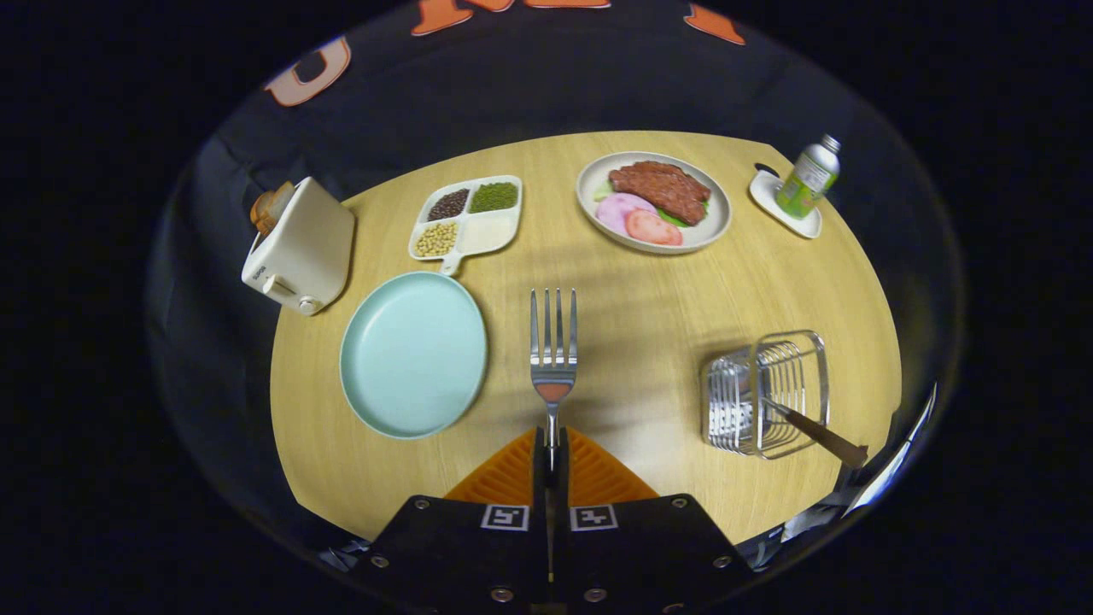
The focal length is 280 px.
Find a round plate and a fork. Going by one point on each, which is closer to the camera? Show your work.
Round plate: pixel (412, 366), depth: about 29.0 cm
Fork: pixel (552, 389), depth: about 14.0 cm
Compare the depths: 14.0 < 29.0
Closer: fork
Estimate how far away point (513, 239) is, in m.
0.344
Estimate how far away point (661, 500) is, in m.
0.065
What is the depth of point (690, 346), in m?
0.259
